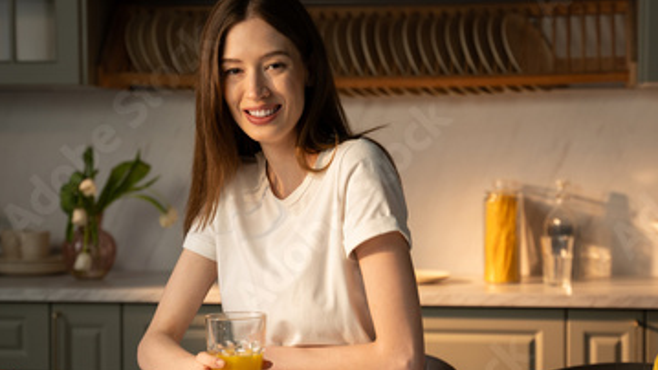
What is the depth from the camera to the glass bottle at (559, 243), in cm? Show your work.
Opposite edges: (562, 180), (562, 292)
True span parallel to the image plane ~ 34.5 cm
Apparent span = 292 - 180 = 112 px
Focal length ~ 960 px
Depth = focal length * true span / apparent span = 960 * 34.5 / 112 = 295.7 cm
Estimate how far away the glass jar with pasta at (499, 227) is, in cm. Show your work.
Opposite edges: (499, 182), (502, 284)
True span parallel to the image plane ~ 32.0 cm
Apparent span = sqrt((502 - 499)**2 + (284 - 182)**2) = 102 px
Depth = focal length * true span / apparent span = 960 * 32.0 / 102 = 301.2 cm
